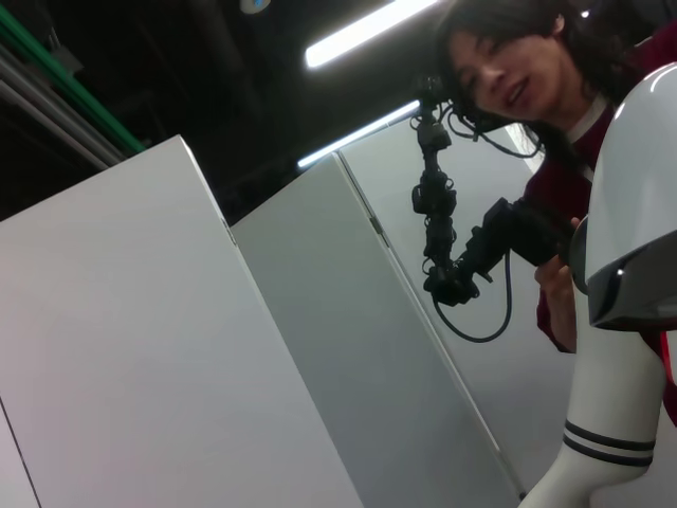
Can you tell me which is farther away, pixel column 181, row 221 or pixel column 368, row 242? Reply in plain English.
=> I think pixel column 368, row 242.
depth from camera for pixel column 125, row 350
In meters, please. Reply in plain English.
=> That's 0.88 m.
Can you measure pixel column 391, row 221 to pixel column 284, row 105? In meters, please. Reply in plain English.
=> About 3.13 m, straight-line.
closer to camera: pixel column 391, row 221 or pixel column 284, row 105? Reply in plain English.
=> Pixel column 391, row 221, it seems.
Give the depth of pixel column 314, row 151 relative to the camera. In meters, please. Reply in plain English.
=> Maybe 4.40 m.
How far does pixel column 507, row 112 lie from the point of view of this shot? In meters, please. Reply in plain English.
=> About 0.96 m.
